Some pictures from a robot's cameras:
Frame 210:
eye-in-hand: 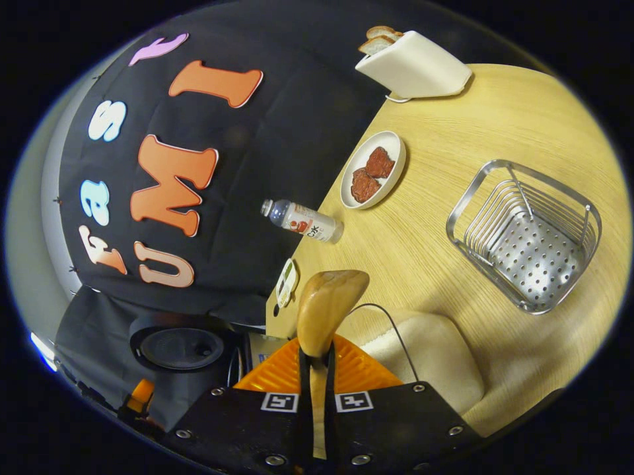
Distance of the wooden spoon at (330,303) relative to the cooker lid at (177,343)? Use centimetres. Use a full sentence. The vector from the cooker lid at (177,343) to the wooden spoon at (330,303) has a length of 43.8cm.
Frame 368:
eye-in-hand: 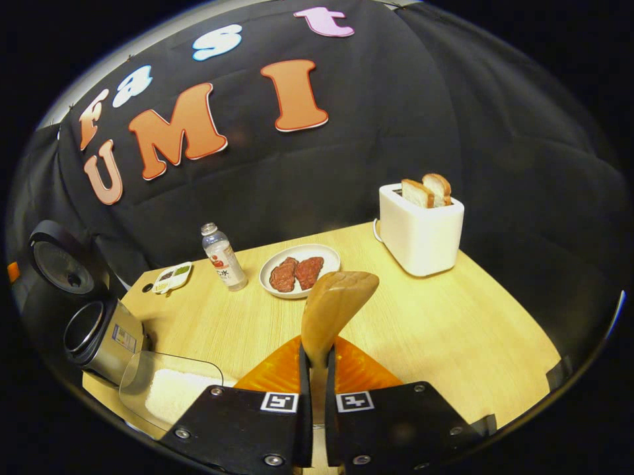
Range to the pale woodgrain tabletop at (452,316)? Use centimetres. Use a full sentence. Relative to the camera, the pale woodgrain tabletop at (452,316) sits at a depth of 28.4cm.
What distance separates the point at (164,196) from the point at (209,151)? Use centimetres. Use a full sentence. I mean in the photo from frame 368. Between the point at (164,196) and the point at (209,151), the distance is 27.0cm.
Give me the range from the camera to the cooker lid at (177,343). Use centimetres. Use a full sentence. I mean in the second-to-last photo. The camera is separated from the cooker lid at (177,343) by 32.6cm.
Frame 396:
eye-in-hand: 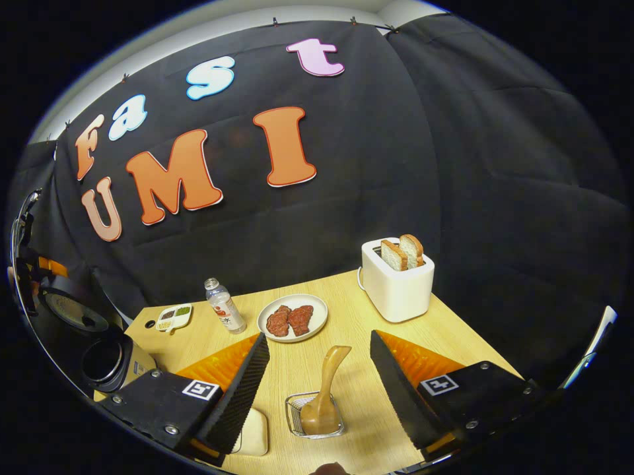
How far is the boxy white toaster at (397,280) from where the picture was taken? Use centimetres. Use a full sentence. The range from the camera to the boxy white toaster at (397,280) is 39.5cm.
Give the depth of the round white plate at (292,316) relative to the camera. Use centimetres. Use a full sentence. The camera is separated from the round white plate at (292,316) by 55.1cm.
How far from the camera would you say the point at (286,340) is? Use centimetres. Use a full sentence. Looking through the camera, the point at (286,340) is about 45.7cm away.
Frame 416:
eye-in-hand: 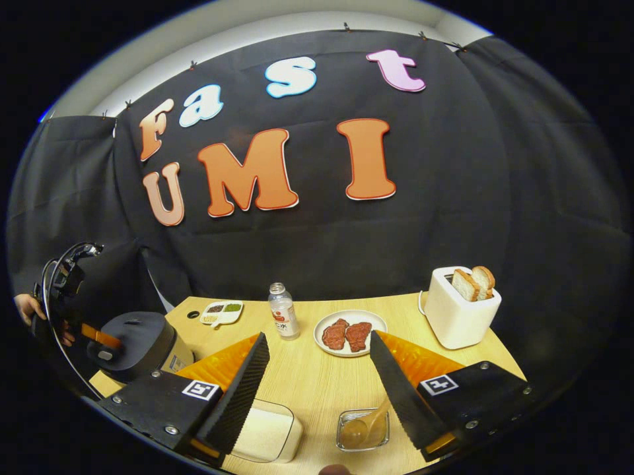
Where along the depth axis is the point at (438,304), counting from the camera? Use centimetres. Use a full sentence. From where the picture was taken, the point at (438,304) is about 44.7cm away.
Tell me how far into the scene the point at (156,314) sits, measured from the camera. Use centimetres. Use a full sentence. The point at (156,314) appears at a camera distance of 36.8cm.
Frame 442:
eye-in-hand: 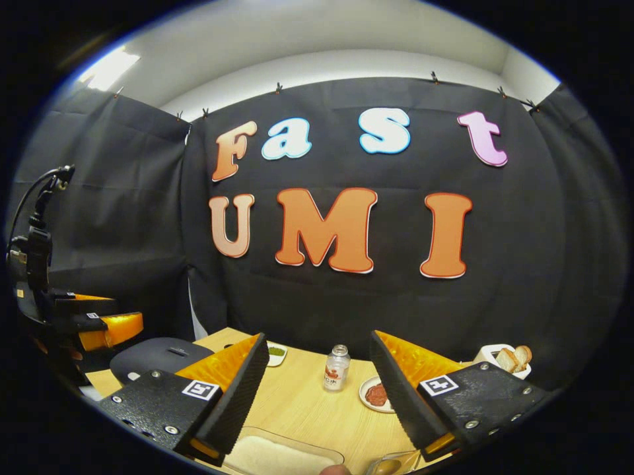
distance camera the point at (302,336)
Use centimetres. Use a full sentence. The scene depth at the point at (302,336) is 78.8cm.
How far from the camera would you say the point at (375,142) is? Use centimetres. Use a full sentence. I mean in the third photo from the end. From where the picture was taken, the point at (375,142) is about 65.7cm away.
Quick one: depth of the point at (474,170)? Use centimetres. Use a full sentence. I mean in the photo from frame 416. The distance between the lens and the point at (474,170) is 56.8cm.
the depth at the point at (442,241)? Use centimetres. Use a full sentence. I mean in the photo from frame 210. The distance from the camera to the point at (442,241) is 24.4cm.
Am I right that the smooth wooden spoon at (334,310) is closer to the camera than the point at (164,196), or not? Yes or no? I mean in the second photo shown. Yes.
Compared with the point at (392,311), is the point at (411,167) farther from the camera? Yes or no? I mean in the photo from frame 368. Yes.
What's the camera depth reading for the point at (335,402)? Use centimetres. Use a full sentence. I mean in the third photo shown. In camera coordinates, the point at (335,402) has a depth of 27.3cm.
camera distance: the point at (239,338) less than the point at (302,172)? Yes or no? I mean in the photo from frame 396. Yes.
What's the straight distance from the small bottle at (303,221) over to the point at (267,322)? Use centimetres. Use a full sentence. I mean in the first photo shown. Measured point to point, the small bottle at (303,221) and the point at (267,322) are 64.6cm apart.
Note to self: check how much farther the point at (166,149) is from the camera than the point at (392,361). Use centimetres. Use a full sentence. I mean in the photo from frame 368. The range offset of the point at (166,149) beyond the point at (392,361) is 29.2cm.
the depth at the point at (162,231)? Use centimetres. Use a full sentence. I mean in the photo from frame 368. Measured from the camera, the point at (162,231) is 71.4cm away.
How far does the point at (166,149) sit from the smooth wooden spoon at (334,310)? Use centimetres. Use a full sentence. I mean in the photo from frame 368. distance from the smooth wooden spoon at (334,310) to the point at (166,149) is roughly 79.1cm
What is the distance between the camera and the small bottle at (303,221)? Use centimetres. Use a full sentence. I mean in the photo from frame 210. The small bottle at (303,221) is at a depth of 46.4cm.
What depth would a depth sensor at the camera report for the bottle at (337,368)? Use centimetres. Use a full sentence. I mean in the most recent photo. The distance between the lens and the bottle at (337,368) is 43.9cm.
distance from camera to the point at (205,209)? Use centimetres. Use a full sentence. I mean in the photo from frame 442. Looking through the camera, the point at (205,209) is about 106.9cm away.
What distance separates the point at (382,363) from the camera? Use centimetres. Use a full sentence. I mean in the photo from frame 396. The estimated depth of the point at (382,363) from the camera is 11.2cm.
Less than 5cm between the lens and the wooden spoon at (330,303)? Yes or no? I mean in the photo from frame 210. No.
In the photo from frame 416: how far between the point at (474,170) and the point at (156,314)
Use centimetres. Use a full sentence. The direct distance between the point at (474,170) and the point at (156,314) works out to 107.4cm.
